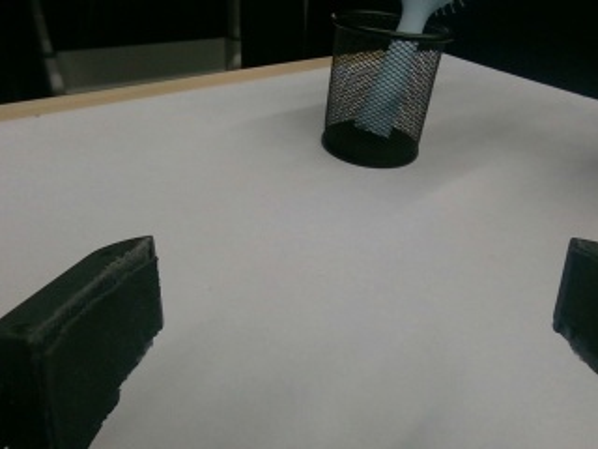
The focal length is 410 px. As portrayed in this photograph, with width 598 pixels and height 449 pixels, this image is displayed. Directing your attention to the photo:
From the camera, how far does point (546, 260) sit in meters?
0.24

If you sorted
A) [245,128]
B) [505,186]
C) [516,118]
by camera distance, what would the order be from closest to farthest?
1. [505,186]
2. [245,128]
3. [516,118]

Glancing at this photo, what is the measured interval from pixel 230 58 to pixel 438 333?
1943 mm

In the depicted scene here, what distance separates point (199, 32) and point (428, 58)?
5.703ft

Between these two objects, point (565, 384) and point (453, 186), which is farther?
point (453, 186)

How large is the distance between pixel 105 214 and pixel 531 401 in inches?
9.49

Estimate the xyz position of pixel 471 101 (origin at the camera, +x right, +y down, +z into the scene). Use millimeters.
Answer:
(208, -147, 475)

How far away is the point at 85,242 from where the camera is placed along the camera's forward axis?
22.4 centimetres

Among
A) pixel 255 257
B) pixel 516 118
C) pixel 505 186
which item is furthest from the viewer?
pixel 516 118

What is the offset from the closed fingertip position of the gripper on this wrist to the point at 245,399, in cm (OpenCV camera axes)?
(-3.6, 6.0, 4.6)

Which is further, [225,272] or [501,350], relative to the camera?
[225,272]

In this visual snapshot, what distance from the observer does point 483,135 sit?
1.295ft

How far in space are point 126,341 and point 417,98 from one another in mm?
270

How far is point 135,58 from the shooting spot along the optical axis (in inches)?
65.31

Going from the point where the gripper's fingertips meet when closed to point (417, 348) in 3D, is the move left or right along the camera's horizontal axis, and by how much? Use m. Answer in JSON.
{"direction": "right", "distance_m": 0.039}

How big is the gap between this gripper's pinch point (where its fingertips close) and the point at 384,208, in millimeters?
169

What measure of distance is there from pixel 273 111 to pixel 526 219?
9.57 inches

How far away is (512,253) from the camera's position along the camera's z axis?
0.25 meters

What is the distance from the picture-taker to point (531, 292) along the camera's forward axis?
219 millimetres

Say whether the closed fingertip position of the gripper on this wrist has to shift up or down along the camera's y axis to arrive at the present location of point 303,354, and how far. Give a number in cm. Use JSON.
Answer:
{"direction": "down", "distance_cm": 4.9}

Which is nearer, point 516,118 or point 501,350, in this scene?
point 501,350

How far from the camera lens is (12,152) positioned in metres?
0.29

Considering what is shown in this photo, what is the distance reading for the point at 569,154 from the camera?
37.8cm

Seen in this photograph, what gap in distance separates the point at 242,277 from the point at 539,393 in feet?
0.48

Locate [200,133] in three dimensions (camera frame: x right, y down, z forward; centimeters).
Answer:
(-8.1, -7.5, 34.1)

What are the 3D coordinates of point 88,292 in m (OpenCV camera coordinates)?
(-0.035, 0.012, 0.070)

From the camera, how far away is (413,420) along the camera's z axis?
0.513 feet
